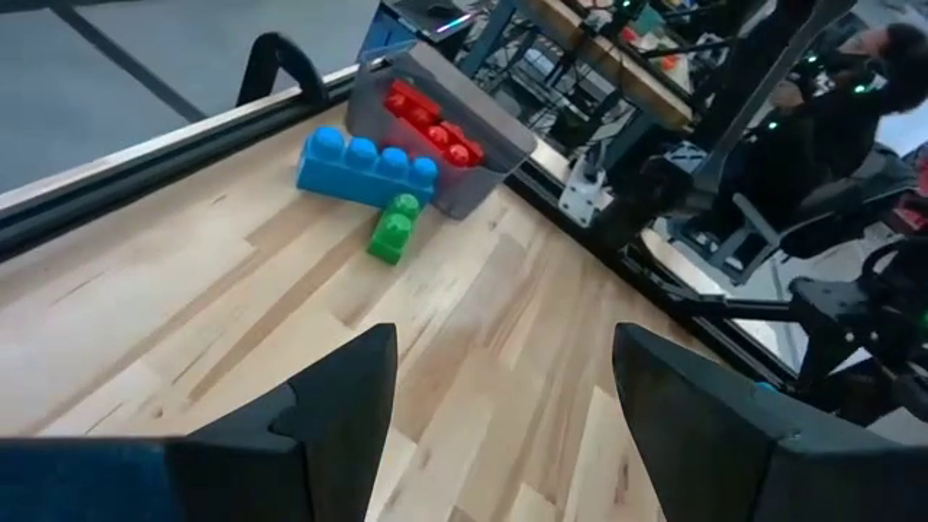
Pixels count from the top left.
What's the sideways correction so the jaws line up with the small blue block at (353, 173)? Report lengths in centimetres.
Left by 11.7 centimetres
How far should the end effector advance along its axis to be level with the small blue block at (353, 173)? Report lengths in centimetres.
33.9 centimetres
